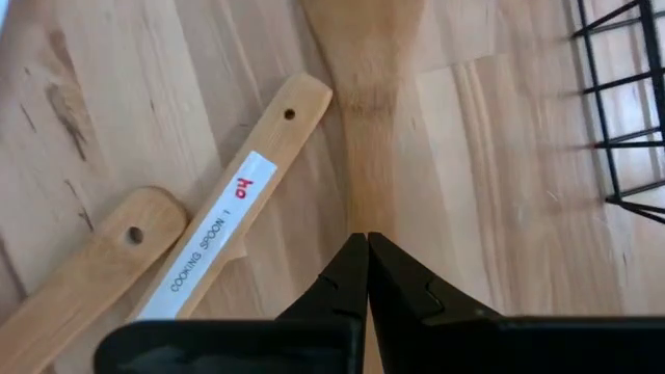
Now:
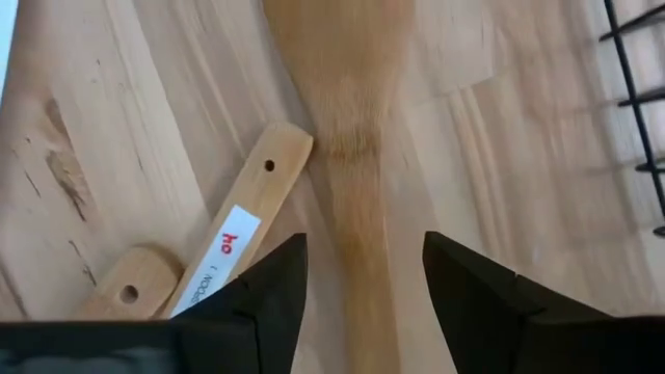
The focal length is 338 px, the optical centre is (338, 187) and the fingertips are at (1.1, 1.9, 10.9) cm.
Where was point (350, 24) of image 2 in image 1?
out of view
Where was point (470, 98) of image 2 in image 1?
[472, 70]
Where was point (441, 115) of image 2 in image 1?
[446, 84]
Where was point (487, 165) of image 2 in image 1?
[484, 132]
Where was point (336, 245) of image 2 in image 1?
[346, 195]
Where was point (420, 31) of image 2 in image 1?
[433, 4]
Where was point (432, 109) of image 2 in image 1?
[439, 77]
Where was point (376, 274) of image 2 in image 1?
[384, 222]
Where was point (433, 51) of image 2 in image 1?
[444, 24]
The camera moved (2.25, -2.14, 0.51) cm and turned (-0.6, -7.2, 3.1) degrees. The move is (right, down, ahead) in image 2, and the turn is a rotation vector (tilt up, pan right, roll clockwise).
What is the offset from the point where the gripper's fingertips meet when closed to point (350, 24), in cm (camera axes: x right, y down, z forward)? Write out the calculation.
Same point in image 1: out of view, so can't triangulate
Depth by eye: about 13.0 cm
Right of the camera = (x - centre x) * depth / focal length = (350 - 338) * 13.0 / 338 = 0.5 cm
Down from the camera = (y - centre y) * depth / focal length = (24 - 187) * 13.0 / 338 = -6.3 cm
Offset = (right, down, depth) - fingertips = (0.5, -6.3, 13.0) - (1.1, 1.9, 10.9) = (-0.6, -8.2, 2.1) cm
Between the fingers? no
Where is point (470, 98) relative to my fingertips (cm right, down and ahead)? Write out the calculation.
Same point in image 1: (472, 70)
Lens distortion: small
Without the rotation = (472, 70) rotated by (0.6, 7.2, -3.1) degrees = (517, 50)
Disparity in y = 50 - 98 = -48 px
Pixels from centre = 50 - 187 = -137 px
Depth = (focal length * move down - pixels from centre * move ahead) / disparity = (338 * (-2.14) - (-137) * 0.51) / (-48) = (-723.32 - (-69.87)) / (-48) = -653.45 / (-48) = 13.6 cm
Right of the camera = (x - centre x) * depth / focal length = (470 - 338) * 13.6 / 338 = 5.3 cm
Down from the camera = (y - centre y) * depth / focal length = (98 - 187) * 13.6 / 338 = -3.6 cm
Offset = (right, down, depth) - fingertips = (5.3, -3.6, 13.6) - (1.1, 1.9, 10.9) = (4.2, -5.5, 2.7) cm
Between the fingers? no
